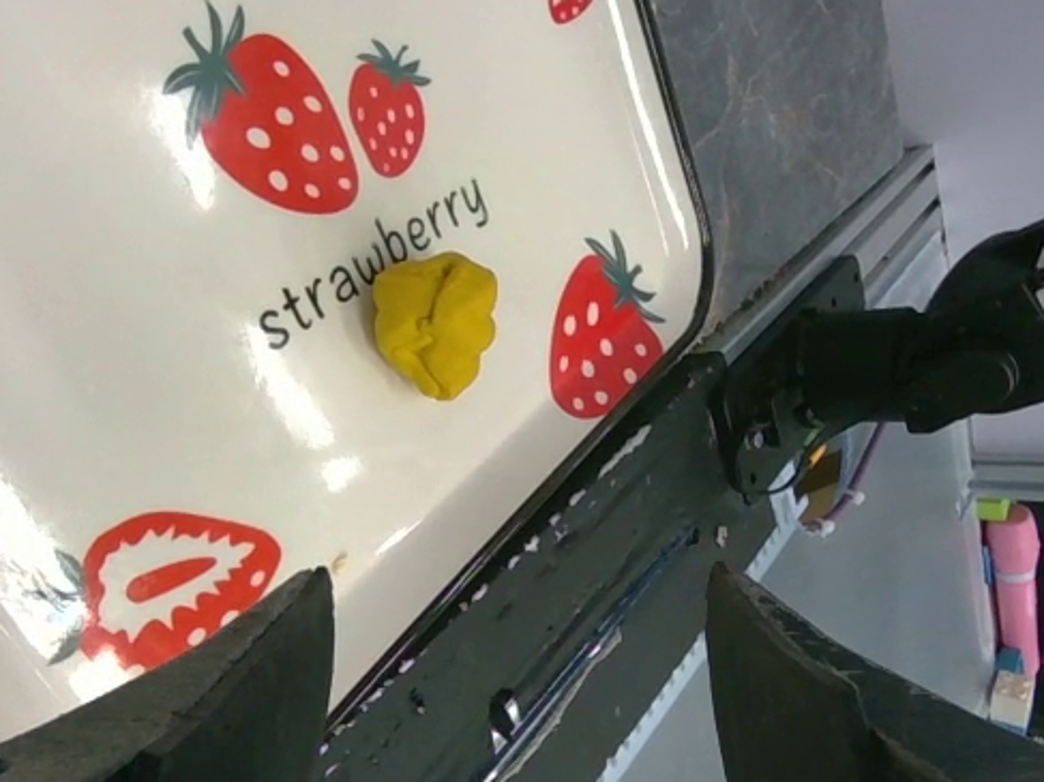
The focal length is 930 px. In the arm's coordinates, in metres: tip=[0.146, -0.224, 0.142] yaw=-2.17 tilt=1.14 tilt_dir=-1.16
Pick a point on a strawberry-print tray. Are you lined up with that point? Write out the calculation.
Strawberry-print tray: pixel (22, 187)
Spot straight below the gripper: (130, 543)
Gap right in the picture ≈ -0.027 m
Gap up in the picture ≈ 0.084 m
Picture right, in the arm's axes = (cos(yaw), sin(yaw)) = (cos(-2.17), sin(-2.17)) = (-0.564, -0.826)
Picture up, in the arm's axes = (-sin(yaw), cos(yaw)) = (0.826, -0.564)
Move = gap right × picture right + gap up × picture up = -0.027 × (-0.564, -0.826) + 0.084 × (0.826, -0.564) = (0.085, -0.025) m
Goal = tip + move = (0.146, -0.224) + (0.085, -0.025) = (0.231, -0.249) m
Distance to move = √(0.085² + (-0.025)²) = 0.089 m
Lined up (within 0.02 m)? 0.089 ≥ 0.02, so no
